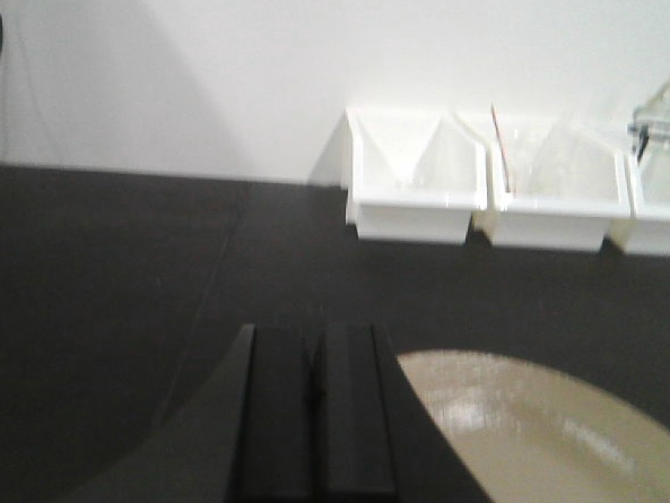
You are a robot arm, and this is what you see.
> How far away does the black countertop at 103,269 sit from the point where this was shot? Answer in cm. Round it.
55 cm
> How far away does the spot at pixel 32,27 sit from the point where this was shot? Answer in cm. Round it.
74 cm
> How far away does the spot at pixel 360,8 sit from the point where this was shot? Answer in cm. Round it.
75 cm
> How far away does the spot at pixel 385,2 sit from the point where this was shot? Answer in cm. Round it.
75 cm
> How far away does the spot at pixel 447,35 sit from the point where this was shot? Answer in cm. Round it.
77 cm
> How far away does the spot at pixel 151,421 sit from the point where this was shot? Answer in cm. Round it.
37 cm
